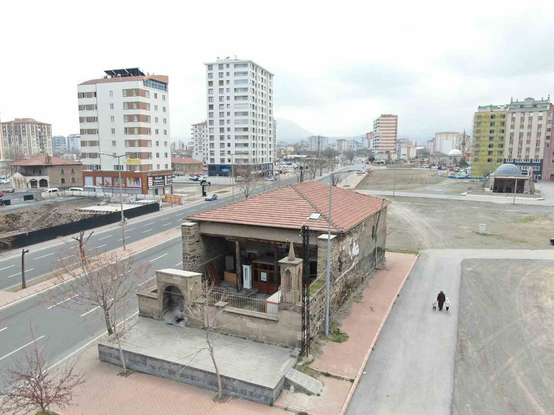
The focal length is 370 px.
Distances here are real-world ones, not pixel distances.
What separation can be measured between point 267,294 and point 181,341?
6946 millimetres

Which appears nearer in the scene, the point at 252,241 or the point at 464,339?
the point at 464,339

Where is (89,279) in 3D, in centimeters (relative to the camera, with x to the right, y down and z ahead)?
(-787, 304, 1570)

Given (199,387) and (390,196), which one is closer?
(199,387)

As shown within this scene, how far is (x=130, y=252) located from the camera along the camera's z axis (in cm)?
3077

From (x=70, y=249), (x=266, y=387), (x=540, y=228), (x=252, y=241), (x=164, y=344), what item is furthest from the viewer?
(x=540, y=228)

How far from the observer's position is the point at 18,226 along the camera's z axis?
47562 millimetres

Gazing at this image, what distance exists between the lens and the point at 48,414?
12703 millimetres

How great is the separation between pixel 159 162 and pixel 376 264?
52509mm

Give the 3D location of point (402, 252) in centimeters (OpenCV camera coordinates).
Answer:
(1113, 405, 3316)

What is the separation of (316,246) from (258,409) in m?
9.25

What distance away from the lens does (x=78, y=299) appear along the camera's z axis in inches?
897

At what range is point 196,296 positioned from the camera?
17875 mm

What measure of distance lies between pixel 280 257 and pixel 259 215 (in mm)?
2878

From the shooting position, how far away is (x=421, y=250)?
3428 centimetres

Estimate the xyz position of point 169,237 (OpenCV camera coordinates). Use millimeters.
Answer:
(-11367, 3203, 39438)

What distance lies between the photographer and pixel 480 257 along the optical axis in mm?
31219

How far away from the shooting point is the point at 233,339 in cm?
1677

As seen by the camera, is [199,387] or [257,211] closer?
[199,387]

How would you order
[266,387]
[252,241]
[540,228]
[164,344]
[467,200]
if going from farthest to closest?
1. [467,200]
2. [540,228]
3. [252,241]
4. [164,344]
5. [266,387]

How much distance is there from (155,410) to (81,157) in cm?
6813

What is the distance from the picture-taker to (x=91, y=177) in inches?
2761

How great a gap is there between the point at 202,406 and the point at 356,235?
1330cm
